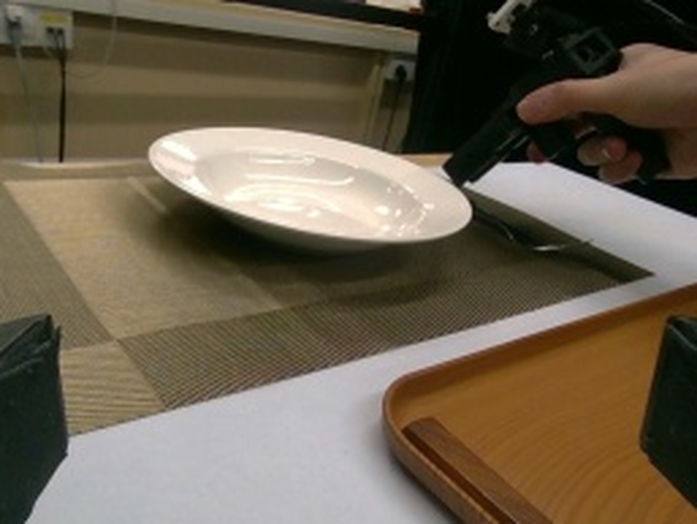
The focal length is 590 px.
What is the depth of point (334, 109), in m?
1.968
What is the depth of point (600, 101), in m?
0.378
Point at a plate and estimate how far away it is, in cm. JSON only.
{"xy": [321, 194], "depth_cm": 44.5}
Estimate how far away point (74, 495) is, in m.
0.179
